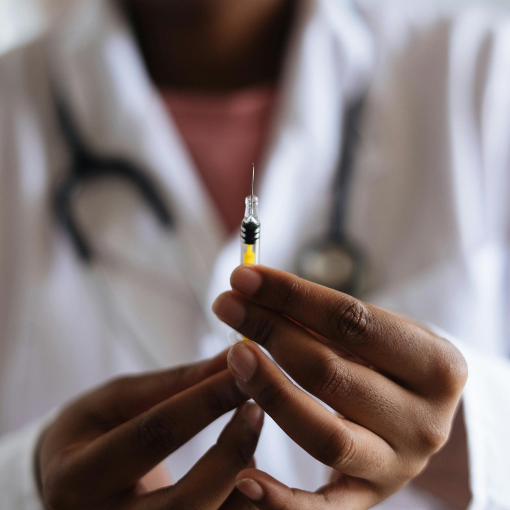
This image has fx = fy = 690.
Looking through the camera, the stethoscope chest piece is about 44.3 cm away.
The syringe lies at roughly 30.3 cm from the camera.
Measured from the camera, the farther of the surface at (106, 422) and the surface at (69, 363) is the surface at (69, 363).
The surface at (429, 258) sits 45.4 cm from the camera.
